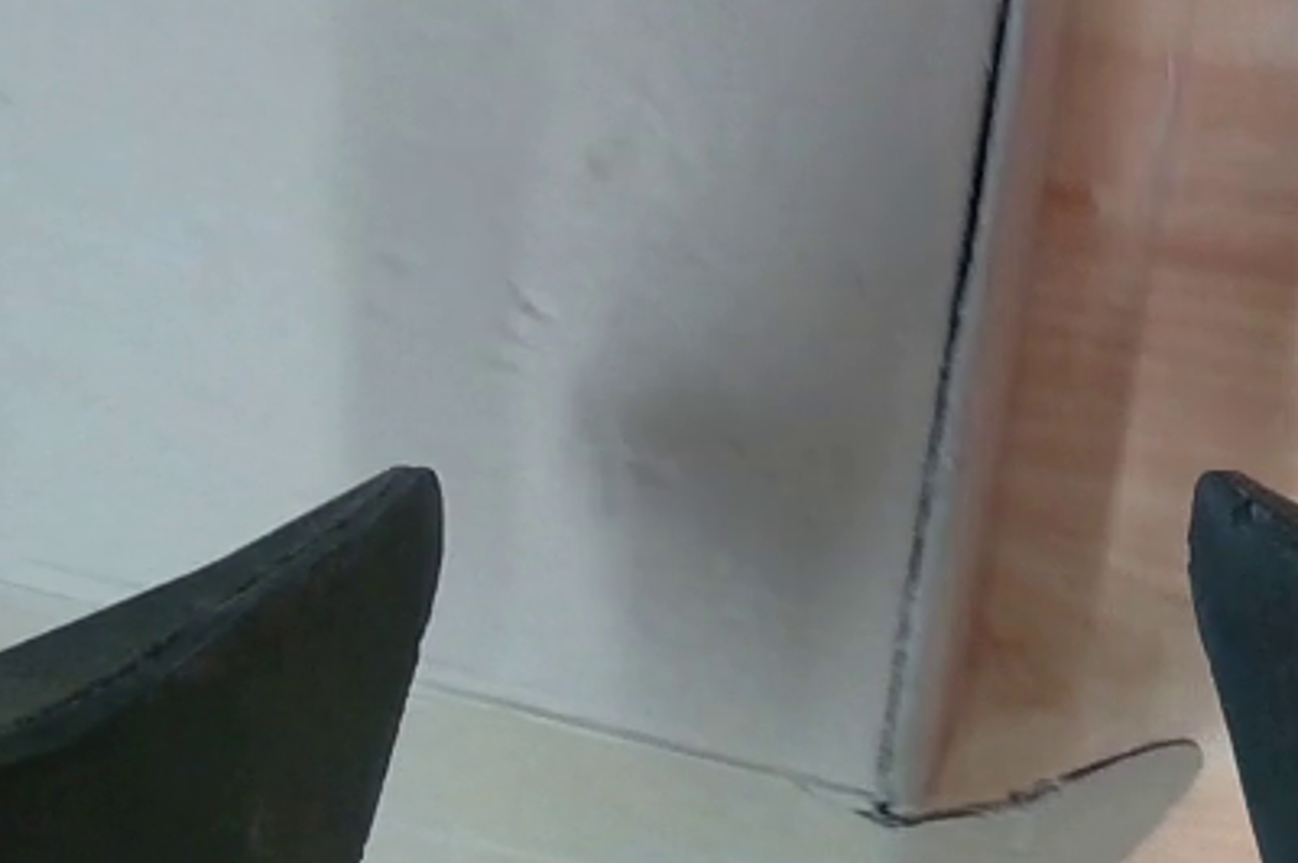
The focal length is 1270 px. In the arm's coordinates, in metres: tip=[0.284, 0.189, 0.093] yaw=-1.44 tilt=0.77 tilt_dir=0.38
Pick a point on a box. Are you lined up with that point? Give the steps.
Box: pixel (452, 17)
Going straight down, the gripper lands at: (809, 459)
Offset right in the image ≈ -0.051 m
Offset up in the image ≈ 0.059 m
Image right, in the arm's axes = (cos(yaw), sin(yaw)) = (cos(-1.44), sin(-1.44)) = (0.130, -0.991)
Image up, in the arm's axes = (-sin(yaw), cos(yaw)) = (0.991, 0.130)
Move = offset right × image right + offset up × image up = -0.051 × (0.130, -0.991) + 0.059 × (0.991, 0.130) = (0.052, 0.058) m
Target = tip + move = (0.284, 0.189) + (0.052, 0.058) = (0.336, 0.247) m
Distance to move = √(0.052² + 0.058²) = 0.078 m
Lined up (within 0.02 m)? 0.078 ≥ 0.02, so no
